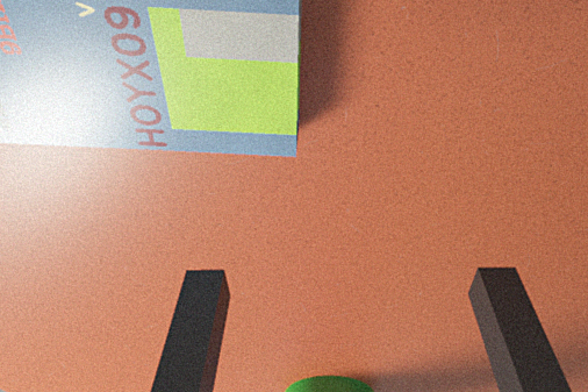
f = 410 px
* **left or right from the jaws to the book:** Left
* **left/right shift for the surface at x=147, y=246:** Left: 0.126 m
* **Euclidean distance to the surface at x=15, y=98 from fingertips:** 0.165 m
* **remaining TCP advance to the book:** 0.077 m
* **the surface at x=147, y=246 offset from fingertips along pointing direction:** 0.099 m
